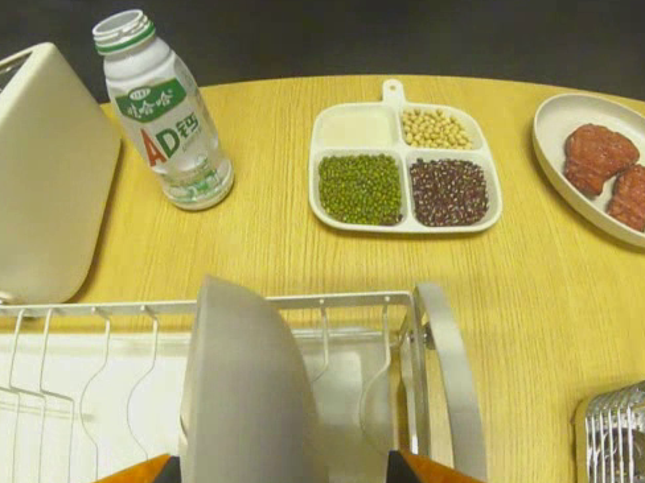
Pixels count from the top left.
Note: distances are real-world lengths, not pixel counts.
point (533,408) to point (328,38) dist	19.1 inches
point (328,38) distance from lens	18.6 inches
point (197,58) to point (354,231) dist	13.5 inches
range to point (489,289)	11.8 inches
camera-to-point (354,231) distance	13.2 inches
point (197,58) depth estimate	19.0 inches
